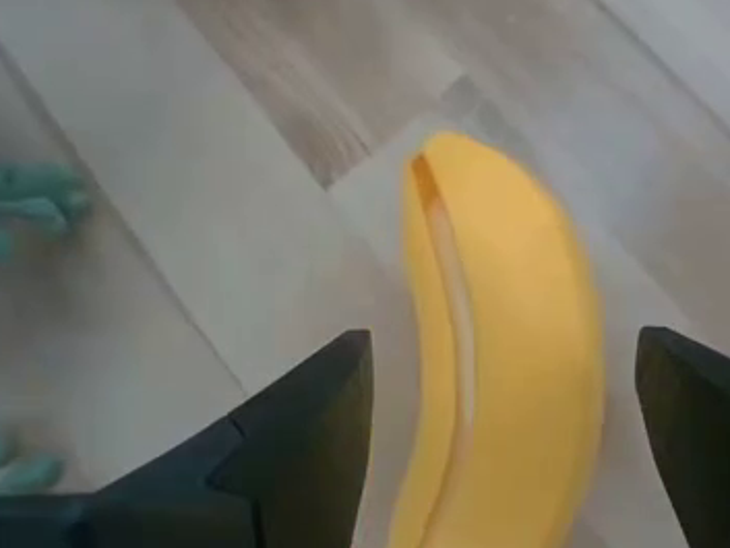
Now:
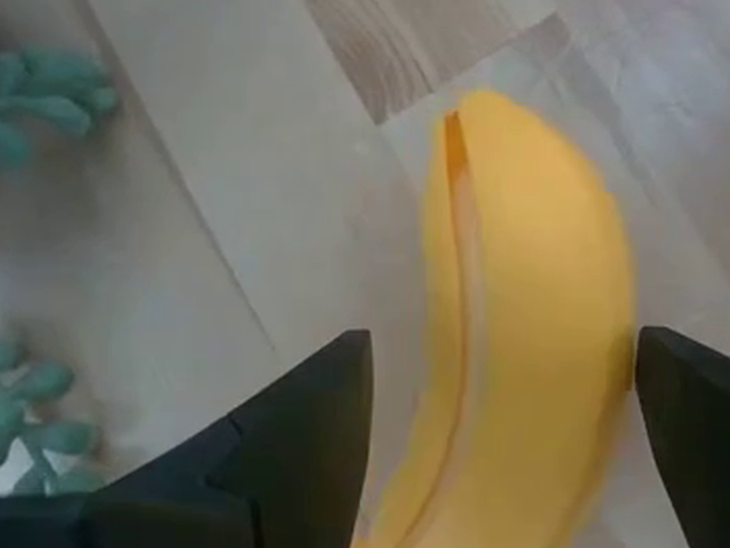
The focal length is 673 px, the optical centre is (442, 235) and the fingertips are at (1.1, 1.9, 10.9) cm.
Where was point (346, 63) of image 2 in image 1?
[291, 139]
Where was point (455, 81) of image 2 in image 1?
[390, 143]
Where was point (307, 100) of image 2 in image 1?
[260, 176]
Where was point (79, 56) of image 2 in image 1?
[50, 165]
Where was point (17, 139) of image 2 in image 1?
[2, 238]
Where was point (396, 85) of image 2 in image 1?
[337, 153]
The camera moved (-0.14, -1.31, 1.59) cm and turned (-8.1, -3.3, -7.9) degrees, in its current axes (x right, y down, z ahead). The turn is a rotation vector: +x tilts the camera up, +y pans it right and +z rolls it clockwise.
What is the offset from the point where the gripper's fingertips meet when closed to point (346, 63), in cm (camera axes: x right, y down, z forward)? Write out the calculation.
In image 1: (291, 139)
Lens distortion: small
Without the rotation = (291, 139) rotated by (8.1, 3.3, 7.9) degrees = (348, 23)
Disparity in y = 23 − 63 = -40 px
Pixels from centre = 23 − 235 = -212 px
Depth = (focal length × move down − pixels from centre × move ahead) ÷ disparity = (673 × (-1.31) − (-212) × 1.59) ÷ (-40) = (-881.63 − (-337.08)) ÷ (-40) = -544.55 ÷ (-40) = 13.6 cm
Right of the camera = (x − centre x) × depth ÷ focal length = (346 − 442) × 13.6 ÷ 673 = -1.9 cm
Down from the camera = (y − centre y) × depth ÷ focal length = (63 − 235) × 13.6 ÷ 673 = -3.5 cm
From the fingertips = (right, down, depth) − fingertips = (-1.9, -3.5, 13.6) − (1.1, 1.9, 10.9) = (-3.0, -5.4, 2.7) cm
Would the fingertips close on that exact spot? no
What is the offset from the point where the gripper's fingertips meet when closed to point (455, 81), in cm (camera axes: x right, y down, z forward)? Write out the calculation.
In image 1: (390, 143)
Lens distortion: small
Without the rotation = (390, 143) rotated by (8.1, 3.3, 7.9) degrees = (448, 40)
Disparity in y = 40 − 81 = -41 px
Pixels from centre = 40 − 235 = -195 px
Depth = (focal length × move down − pixels from centre × move ahead) ÷ disparity = (673 × (-1.31) − (-195) × 1.59) ÷ (-41) = (-881.63 − (-310.05)) ÷ (-41) = -571.58 ÷ (-41) = 13.9 cm
Right of the camera = (x − centre x) × depth ÷ focal length = (455 − 442) × 13.9 ÷ 673 = 0.3 cm
Down from the camera = (y − centre y) × depth ÷ focal length = (81 − 235) × 13.9 ÷ 673 = -3.2 cm
From the fingertips = (right, down, depth) − fingertips = (0.3, -3.2, 13.9) − (1.1, 1.9, 10.9) = (-0.8, -5.1, 3.0) cm
Would the fingertips close on that exact spot? no
